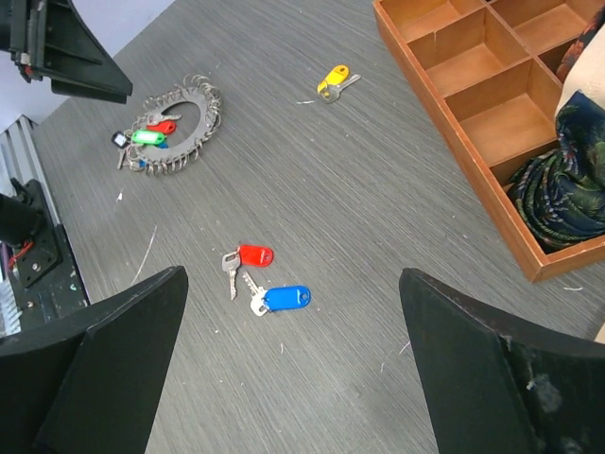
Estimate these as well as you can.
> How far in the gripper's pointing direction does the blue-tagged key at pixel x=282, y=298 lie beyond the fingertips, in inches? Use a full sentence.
Measured along the approach axis, the fingertips are short of the blue-tagged key at pixel x=282, y=298 by 4.1in.
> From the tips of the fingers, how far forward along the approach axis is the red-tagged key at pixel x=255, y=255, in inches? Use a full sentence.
Depth-wise, along the approach, the red-tagged key at pixel x=255, y=255 lies in front of the fingers by 6.1in.
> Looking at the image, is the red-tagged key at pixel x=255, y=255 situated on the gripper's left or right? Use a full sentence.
To reach the red-tagged key at pixel x=255, y=255, the hand has to go left.
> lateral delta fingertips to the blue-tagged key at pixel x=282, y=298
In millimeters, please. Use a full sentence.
For the fingers to line up with the blue-tagged key at pixel x=282, y=298, the hand should shift 13mm left.
